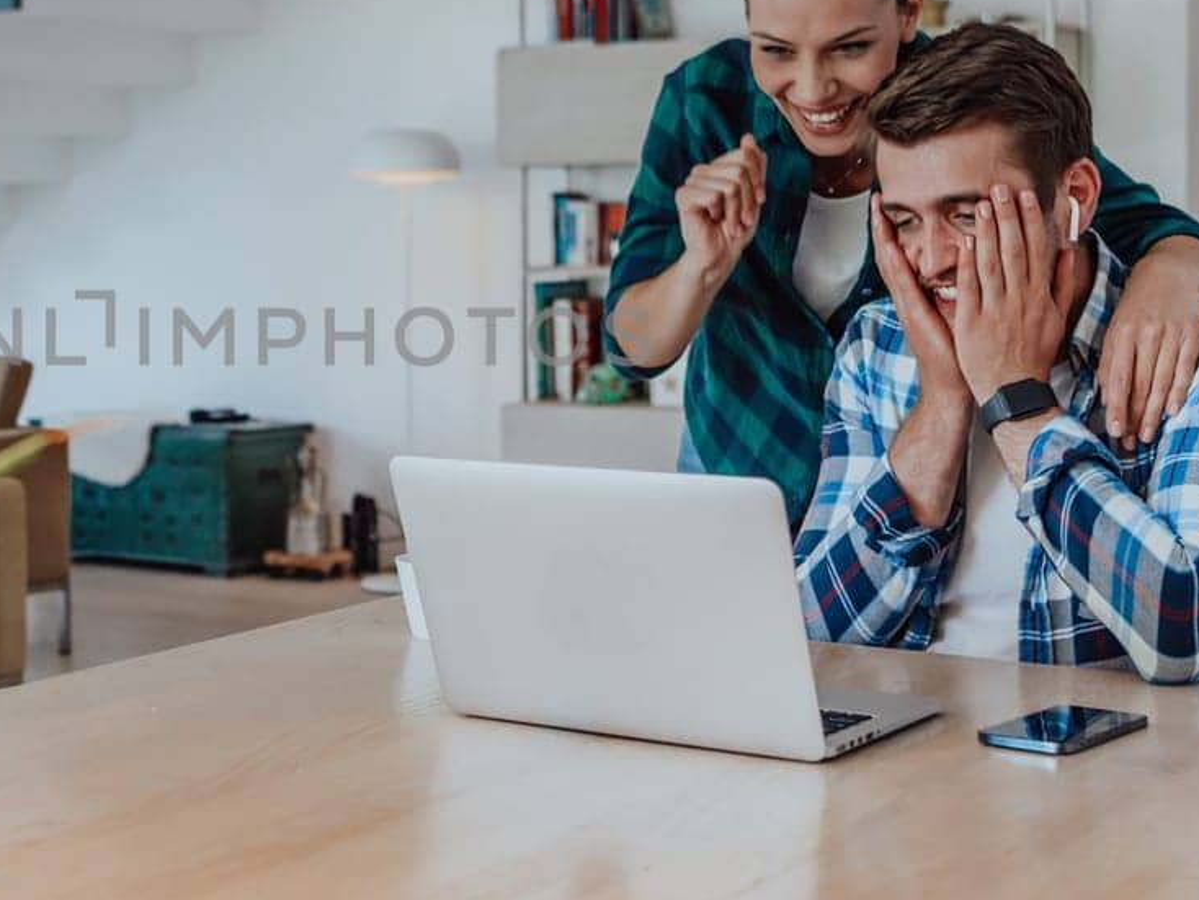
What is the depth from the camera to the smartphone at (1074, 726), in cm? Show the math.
Opposite edges: (978, 737), (1147, 724)
Actual span parallel to the image plane ≈ 12.2 cm
Apparent span = √((1147 - 978)² + (737 - 724)²) = 169 px
Focal length ≈ 2300 px
Depth = focal length × actual span / apparent span = 2300 × 12.2 / 169 = 166.0 cm
